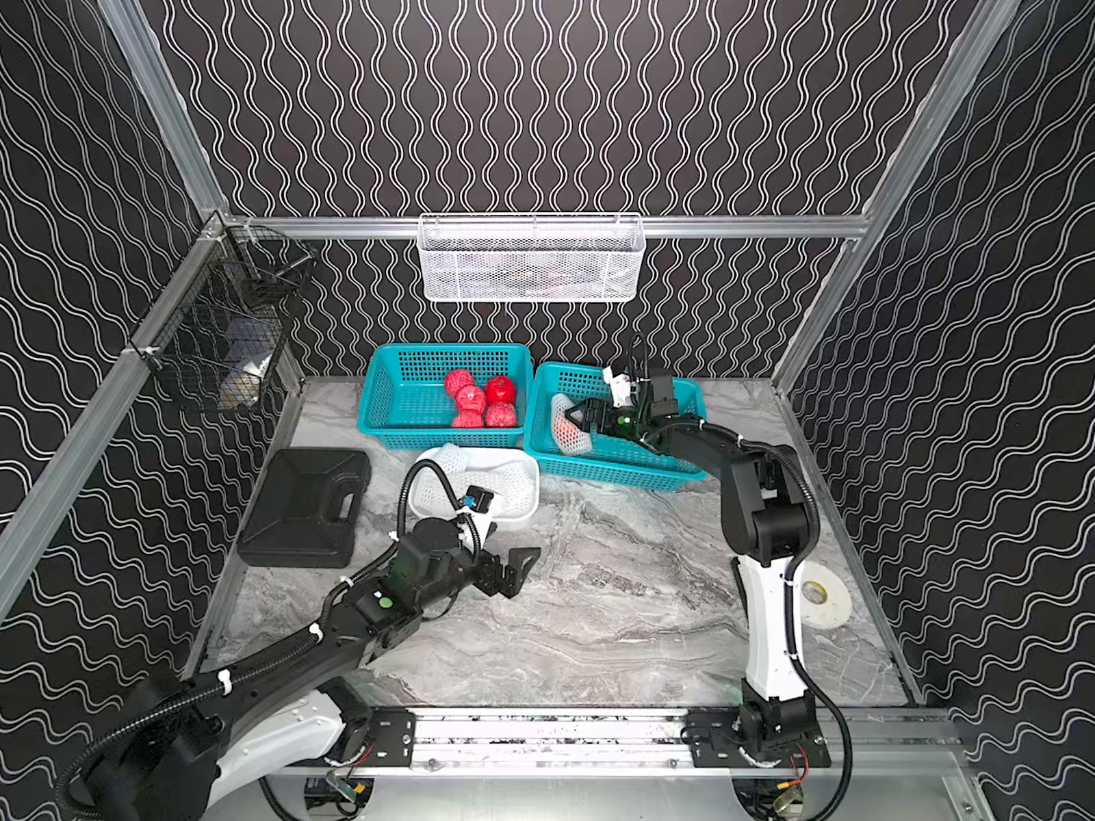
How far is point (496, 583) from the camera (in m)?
0.713
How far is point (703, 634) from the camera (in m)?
0.862
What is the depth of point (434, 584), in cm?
65.8
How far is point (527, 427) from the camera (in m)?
1.000
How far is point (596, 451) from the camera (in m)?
1.100
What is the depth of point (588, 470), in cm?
99.5
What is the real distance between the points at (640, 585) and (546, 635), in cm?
19.1
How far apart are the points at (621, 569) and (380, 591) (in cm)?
48.0
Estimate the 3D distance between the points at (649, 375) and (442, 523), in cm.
44.9
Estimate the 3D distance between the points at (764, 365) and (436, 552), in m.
0.992
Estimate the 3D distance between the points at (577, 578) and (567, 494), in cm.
17.8
